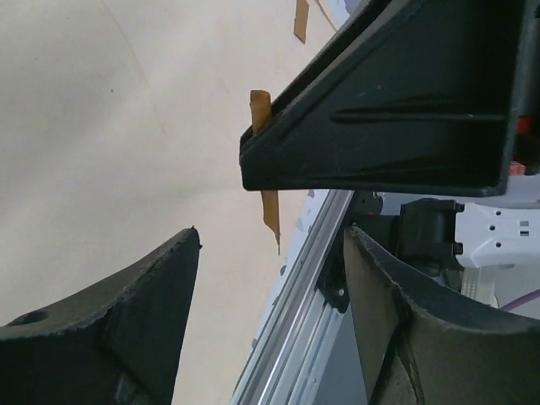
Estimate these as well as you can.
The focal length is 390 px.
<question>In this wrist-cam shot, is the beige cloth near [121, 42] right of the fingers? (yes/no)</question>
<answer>No</answer>
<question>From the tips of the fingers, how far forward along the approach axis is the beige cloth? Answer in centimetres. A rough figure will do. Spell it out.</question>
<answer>Seventeen centimetres</answer>
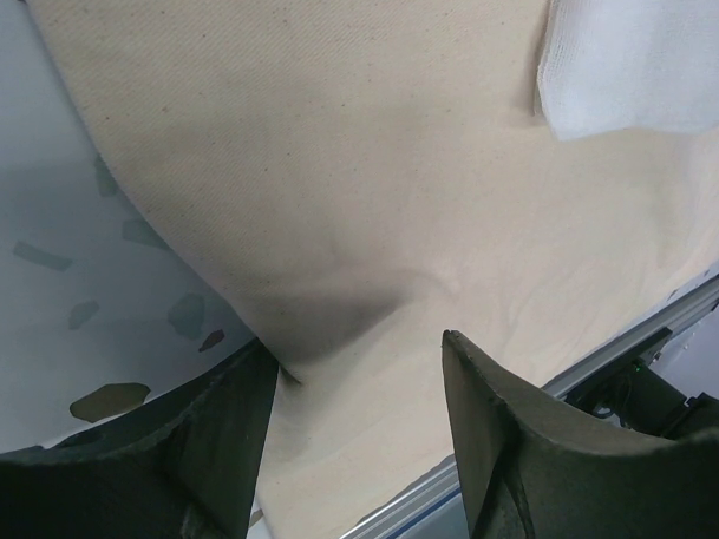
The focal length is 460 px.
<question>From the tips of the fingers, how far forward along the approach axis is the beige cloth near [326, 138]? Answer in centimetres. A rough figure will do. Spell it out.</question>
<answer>Two centimetres</answer>
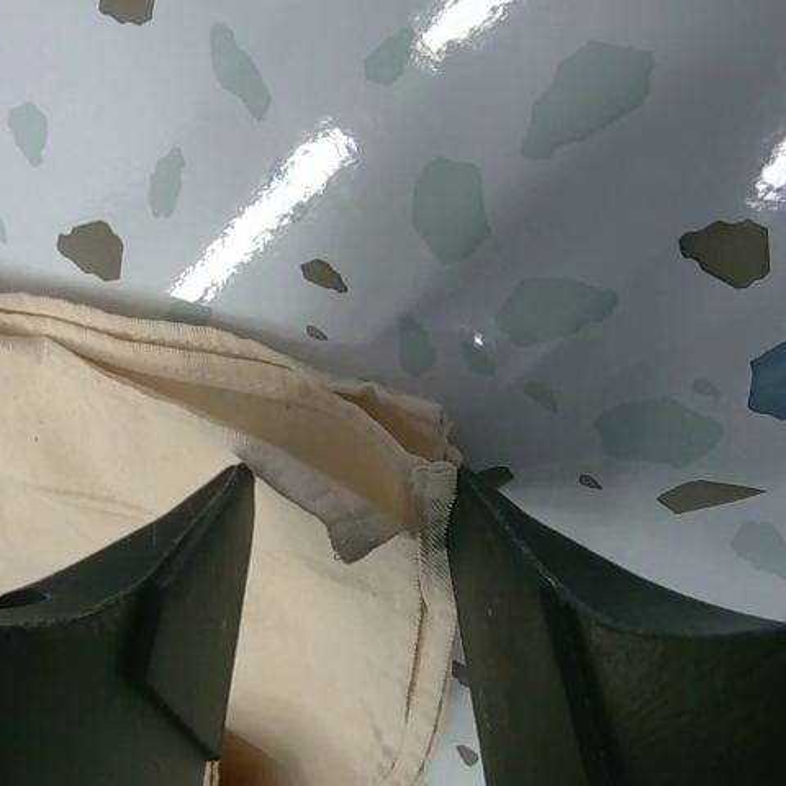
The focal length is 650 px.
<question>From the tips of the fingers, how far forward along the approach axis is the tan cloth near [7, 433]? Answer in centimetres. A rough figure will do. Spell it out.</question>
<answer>Four centimetres</answer>
